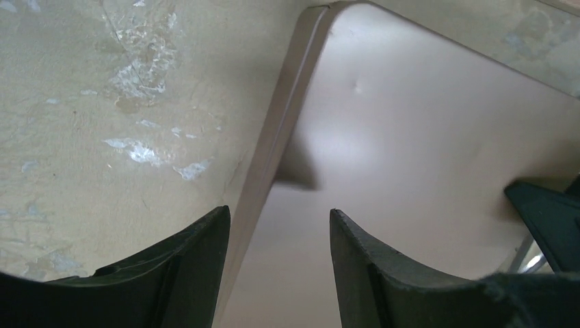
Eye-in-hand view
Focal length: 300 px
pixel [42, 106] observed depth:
7.3 inches
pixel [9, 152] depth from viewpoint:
7.7 inches
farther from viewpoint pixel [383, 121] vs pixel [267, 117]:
pixel [267, 117]
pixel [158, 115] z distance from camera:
8.0 inches
